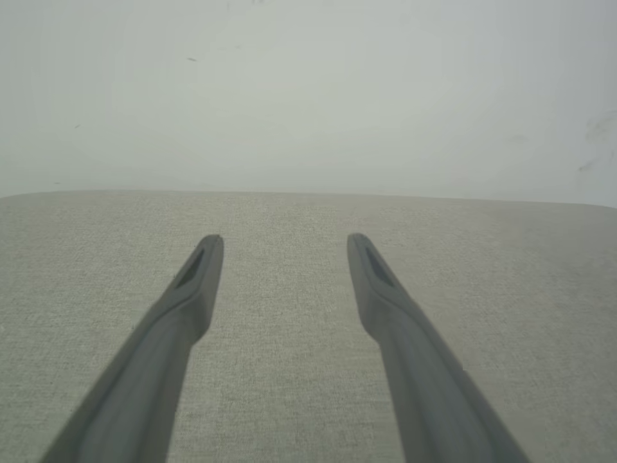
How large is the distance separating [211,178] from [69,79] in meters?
0.28

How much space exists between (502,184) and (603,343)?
1.709 ft

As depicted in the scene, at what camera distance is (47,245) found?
1.008 feet

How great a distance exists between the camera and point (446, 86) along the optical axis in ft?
1.90

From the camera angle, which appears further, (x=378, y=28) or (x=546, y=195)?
(x=546, y=195)

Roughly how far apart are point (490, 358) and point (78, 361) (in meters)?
0.29

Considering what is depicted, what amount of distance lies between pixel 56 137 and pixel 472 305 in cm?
69.0

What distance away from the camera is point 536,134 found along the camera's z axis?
2.151 ft

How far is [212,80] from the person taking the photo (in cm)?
51.9

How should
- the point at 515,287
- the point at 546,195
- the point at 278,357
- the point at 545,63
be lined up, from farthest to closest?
the point at 546,195 > the point at 545,63 > the point at 515,287 > the point at 278,357

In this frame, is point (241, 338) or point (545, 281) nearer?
point (241, 338)

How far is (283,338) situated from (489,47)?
62.3 cm

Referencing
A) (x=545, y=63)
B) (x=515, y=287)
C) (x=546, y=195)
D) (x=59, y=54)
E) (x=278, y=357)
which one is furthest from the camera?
(x=546, y=195)

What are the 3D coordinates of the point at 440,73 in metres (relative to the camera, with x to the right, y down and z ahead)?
(0.240, -0.288, 0.565)

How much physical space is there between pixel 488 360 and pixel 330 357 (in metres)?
0.12

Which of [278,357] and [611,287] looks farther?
[611,287]

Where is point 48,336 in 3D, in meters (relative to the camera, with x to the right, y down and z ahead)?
(-0.188, 0.076, 0.217)

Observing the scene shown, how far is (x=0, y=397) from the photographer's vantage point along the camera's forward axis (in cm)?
17.9

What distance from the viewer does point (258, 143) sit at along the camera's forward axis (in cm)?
58.5

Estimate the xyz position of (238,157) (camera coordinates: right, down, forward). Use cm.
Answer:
(-13.4, -14.3, 59.5)

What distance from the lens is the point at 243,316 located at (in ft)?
0.83

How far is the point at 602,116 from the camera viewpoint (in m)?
0.65

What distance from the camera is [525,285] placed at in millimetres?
317
